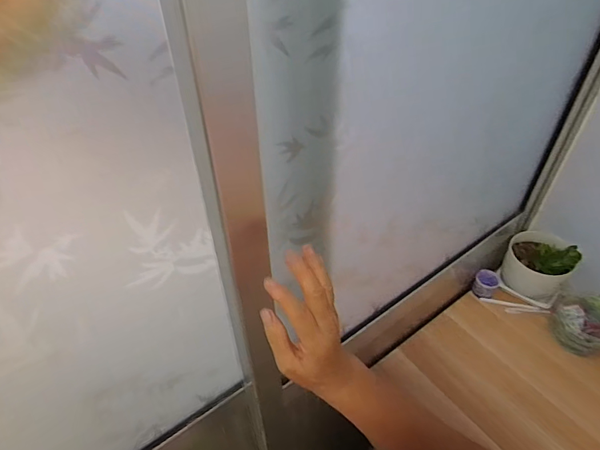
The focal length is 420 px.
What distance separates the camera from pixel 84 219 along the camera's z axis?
1.128 ft

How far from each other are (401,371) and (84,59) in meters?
0.793

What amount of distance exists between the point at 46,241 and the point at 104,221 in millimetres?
45

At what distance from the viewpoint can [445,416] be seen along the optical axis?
79.2 cm

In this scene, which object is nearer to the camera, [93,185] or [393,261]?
[93,185]

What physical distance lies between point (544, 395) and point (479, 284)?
0.858ft

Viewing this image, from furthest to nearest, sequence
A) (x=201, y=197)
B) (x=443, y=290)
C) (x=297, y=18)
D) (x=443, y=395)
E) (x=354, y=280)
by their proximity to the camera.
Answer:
(x=443, y=290) → (x=443, y=395) → (x=354, y=280) → (x=201, y=197) → (x=297, y=18)

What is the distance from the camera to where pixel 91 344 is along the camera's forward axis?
417mm

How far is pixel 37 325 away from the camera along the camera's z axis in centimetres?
36.9

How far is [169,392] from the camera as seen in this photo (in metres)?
0.551

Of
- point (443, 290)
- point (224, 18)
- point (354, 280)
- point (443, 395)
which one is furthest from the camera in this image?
point (443, 290)

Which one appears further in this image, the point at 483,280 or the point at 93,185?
the point at 483,280

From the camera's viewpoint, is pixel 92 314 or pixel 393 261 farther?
pixel 393 261

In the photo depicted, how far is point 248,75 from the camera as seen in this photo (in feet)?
1.010

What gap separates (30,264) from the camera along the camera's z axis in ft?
1.103

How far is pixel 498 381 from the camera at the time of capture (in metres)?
0.860

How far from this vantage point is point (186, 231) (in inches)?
16.44

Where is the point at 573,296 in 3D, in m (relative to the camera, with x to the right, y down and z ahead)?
(0.619, 0.162, 0.954)

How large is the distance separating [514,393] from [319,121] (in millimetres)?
745

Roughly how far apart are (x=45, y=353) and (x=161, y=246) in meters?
0.144

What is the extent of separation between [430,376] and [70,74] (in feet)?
2.729

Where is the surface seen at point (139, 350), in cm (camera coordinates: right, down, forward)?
(-18.4, 14.4, 47.9)

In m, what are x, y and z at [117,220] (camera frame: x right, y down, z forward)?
(-0.158, -0.004, 0.364)
